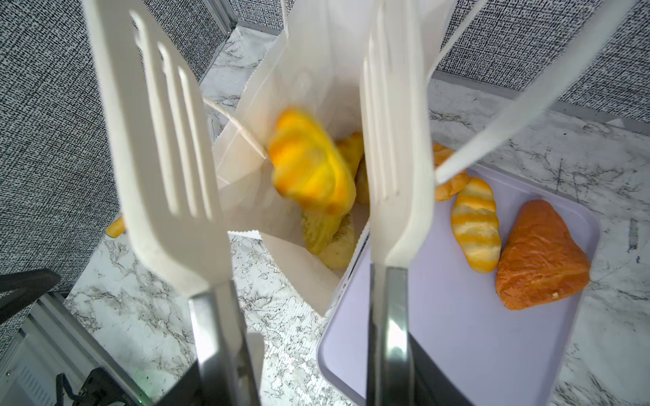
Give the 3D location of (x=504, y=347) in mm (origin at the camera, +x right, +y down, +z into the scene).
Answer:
(253, 190, 302)

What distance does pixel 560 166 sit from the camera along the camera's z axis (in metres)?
0.348

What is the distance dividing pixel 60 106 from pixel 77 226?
24.0 cm

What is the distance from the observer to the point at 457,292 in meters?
0.330

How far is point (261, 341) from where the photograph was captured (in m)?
0.092

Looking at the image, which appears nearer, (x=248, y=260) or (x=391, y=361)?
(x=391, y=361)

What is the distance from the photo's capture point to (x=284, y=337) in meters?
0.365

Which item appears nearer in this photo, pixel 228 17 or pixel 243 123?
pixel 243 123

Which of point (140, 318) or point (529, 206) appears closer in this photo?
point (529, 206)

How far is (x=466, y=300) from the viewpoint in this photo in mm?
325

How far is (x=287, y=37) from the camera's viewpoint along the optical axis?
17.4 centimetres

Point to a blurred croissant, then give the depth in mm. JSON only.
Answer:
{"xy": [309, 165], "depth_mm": 169}

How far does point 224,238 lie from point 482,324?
38.7 centimetres

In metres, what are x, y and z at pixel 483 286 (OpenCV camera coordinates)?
(0.241, 0.123, 0.325)

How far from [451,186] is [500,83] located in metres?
0.241

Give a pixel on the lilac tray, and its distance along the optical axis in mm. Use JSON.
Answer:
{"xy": [457, 334], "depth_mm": 317}

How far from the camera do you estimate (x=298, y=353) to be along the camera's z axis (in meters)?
0.355

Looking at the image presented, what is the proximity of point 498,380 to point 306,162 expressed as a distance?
0.370m

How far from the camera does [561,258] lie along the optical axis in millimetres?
281
